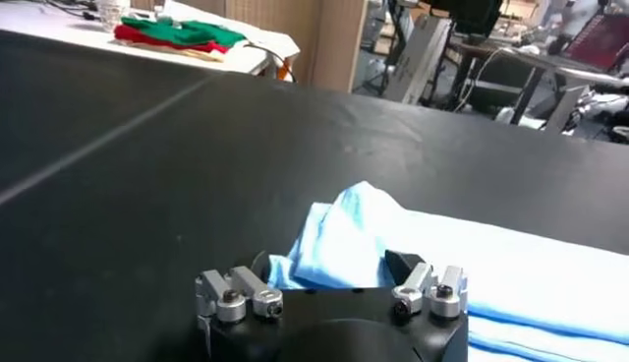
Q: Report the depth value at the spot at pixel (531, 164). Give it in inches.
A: roughly 15.8 inches
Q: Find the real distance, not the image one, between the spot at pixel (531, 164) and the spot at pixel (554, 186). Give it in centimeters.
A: roughly 4.8 centimeters
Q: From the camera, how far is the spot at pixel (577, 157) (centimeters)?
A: roughly 42.3 centimeters
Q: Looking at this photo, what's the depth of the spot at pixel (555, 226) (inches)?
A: roughly 11.9 inches
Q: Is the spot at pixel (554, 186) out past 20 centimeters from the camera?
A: yes
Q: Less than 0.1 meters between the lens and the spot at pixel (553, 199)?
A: no
